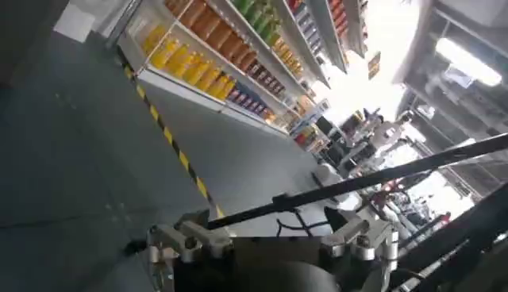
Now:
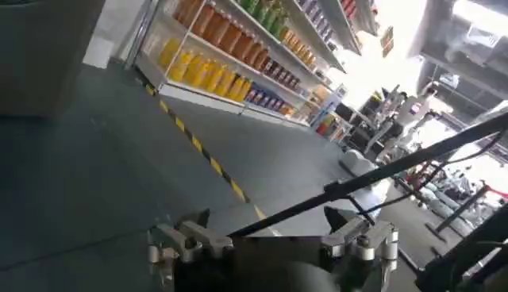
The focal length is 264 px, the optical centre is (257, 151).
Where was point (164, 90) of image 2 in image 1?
[144, 76]
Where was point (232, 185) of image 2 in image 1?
[196, 182]
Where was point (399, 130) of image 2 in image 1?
[372, 151]
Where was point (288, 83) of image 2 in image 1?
[272, 89]
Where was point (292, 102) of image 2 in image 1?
[274, 108]
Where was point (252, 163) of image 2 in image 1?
[222, 163]
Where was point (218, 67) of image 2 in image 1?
[203, 62]
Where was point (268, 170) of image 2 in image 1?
[238, 172]
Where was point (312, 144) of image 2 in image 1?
[288, 153]
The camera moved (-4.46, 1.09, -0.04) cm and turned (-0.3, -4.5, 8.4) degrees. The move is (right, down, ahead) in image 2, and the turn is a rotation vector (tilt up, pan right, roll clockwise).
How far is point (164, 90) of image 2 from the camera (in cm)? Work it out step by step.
Match in image 1: (144, 76)
Lens distortion: small
Without the rotation = (144, 76) rotated by (0.3, 4.5, -8.4) degrees = (158, 92)
Parallax in x = 158 - 164 = -6 px, too small to triangulate
Estimated depth: about 167.0 cm
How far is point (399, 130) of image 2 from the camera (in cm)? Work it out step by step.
Match in image 1: (372, 151)
Lens distortion: small
Without the rotation = (372, 151) rotated by (0.3, 4.5, -8.4) degrees = (396, 131)
Parallax in x = 396 - 399 = -3 px, too small to triangulate
Estimated depth: about 325.7 cm
